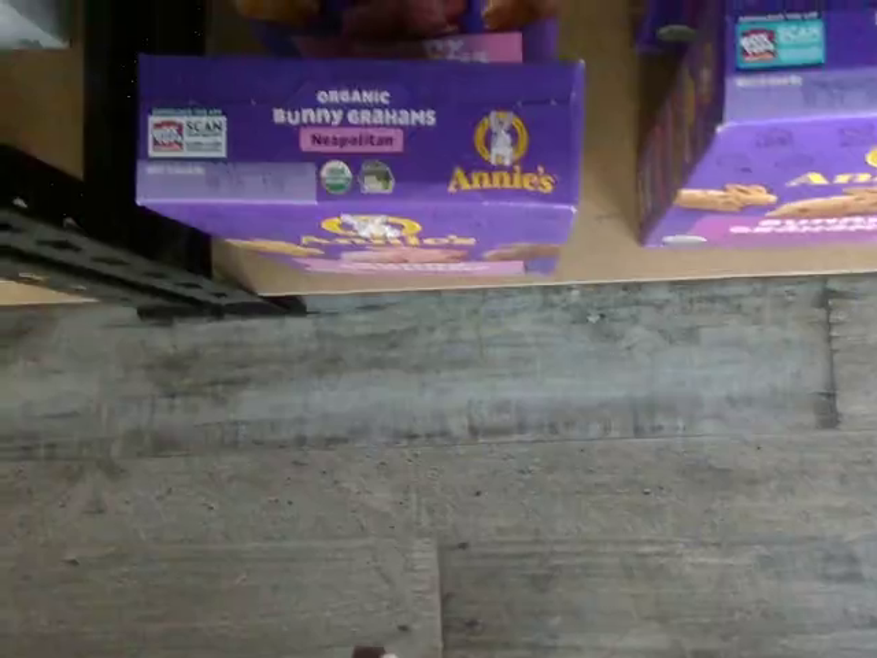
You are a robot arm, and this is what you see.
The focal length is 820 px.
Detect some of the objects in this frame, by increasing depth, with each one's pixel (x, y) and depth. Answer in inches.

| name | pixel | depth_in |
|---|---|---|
| purple cracker box | [335, 166] | 9.9 |
| purple cracker box | [765, 135] | 9.9 |
| purple cracker box | [469, 30] | 14.3 |

